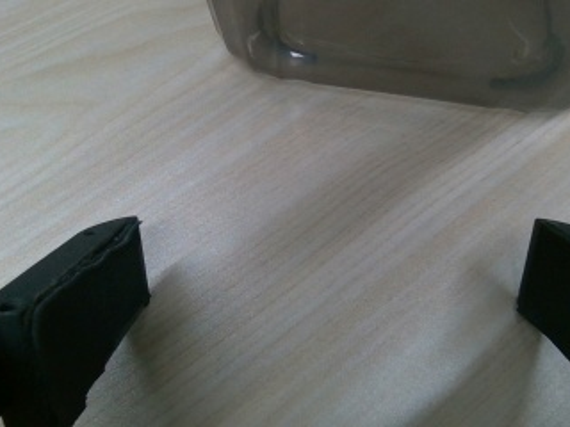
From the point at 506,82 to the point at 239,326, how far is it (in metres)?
0.118

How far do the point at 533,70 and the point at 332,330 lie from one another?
4.40 inches

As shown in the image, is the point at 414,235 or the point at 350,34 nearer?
the point at 414,235

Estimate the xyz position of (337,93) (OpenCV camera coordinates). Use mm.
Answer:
(18, -41, 132)

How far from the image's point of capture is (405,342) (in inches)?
3.86

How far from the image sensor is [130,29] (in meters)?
0.146

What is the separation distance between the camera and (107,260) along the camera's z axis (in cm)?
7.3

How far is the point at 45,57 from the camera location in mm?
141

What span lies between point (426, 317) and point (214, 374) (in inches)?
2.22

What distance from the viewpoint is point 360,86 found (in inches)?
5.19

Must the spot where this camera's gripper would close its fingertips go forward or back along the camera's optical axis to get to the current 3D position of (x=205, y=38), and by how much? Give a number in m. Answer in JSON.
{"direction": "forward", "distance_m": 0.030}

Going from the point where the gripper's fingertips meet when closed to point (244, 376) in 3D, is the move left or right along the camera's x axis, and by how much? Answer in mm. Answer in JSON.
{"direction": "left", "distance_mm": 23}

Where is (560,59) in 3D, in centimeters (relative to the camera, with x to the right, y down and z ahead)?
(9.6, -5.3, 13.0)

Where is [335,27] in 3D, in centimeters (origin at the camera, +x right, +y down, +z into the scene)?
(1.9, -6.8, 14.0)

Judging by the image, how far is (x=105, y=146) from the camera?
0.125m

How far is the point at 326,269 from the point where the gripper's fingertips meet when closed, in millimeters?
10

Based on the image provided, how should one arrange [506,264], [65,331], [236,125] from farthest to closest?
[236,125] > [506,264] > [65,331]

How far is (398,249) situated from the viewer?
108 millimetres

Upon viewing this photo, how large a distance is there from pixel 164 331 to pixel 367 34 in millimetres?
120

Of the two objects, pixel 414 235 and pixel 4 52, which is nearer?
pixel 414 235

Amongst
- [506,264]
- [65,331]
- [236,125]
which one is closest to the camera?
[65,331]

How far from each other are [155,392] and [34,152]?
8.4 cm

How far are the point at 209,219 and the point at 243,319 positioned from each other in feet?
0.101

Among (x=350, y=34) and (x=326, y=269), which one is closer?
(x=326, y=269)

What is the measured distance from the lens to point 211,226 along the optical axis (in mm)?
113

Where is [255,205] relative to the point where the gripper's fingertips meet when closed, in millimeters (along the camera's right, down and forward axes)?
(-22, -10, 2)

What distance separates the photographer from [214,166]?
121mm
